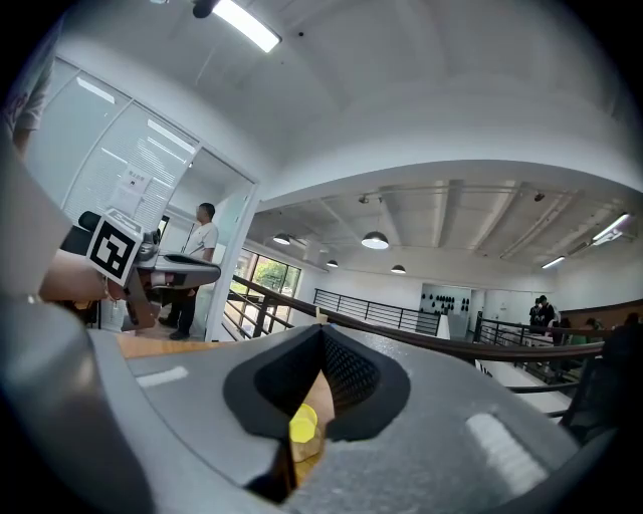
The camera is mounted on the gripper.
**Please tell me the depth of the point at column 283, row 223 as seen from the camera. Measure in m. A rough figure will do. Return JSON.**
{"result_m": 5.7}

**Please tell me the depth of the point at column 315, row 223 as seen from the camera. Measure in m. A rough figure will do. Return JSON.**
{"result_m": 5.8}

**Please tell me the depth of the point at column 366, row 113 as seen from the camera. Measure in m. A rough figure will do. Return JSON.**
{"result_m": 1.5}

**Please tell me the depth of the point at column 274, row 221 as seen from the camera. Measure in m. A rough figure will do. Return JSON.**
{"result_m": 5.4}

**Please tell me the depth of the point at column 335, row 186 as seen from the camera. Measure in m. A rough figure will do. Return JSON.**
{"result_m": 1.4}

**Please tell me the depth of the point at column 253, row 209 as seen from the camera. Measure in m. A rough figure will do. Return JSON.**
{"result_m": 2.0}

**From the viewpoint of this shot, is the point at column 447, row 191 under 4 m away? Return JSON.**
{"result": true}

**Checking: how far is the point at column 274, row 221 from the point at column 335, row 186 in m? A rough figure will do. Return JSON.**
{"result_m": 4.4}

